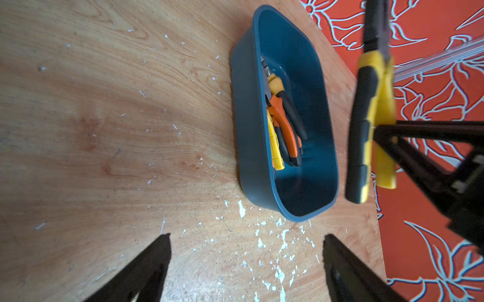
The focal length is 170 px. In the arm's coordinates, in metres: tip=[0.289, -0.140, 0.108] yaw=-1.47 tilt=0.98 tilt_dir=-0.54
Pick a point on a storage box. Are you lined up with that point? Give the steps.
Storage box: at (246, 131)
Going straight down, the gripper lands at: (179, 223)
Gap right in the image: about 0.059 m
Gap up in the image: about 0.094 m
Image right, in the arm's axes = (cos(yaw), sin(yaw)) = (cos(-1.47), sin(-1.47)) = (0.101, -0.995)
Image up, in the arm's axes = (-sin(yaw), cos(yaw)) = (0.995, 0.101)
Move = gap right * image right + gap up * image up = 0.059 * (0.101, -0.995) + 0.094 * (0.995, 0.101) = (0.099, -0.049) m
Goal = tip + move = (0.289, -0.140) + (0.099, -0.049) = (0.388, -0.189) m
Length of the move = sqrt(0.099^2 + (-0.049)^2) = 0.110 m
Lined up (within 0.02 m)? 0.110 >= 0.02, so no
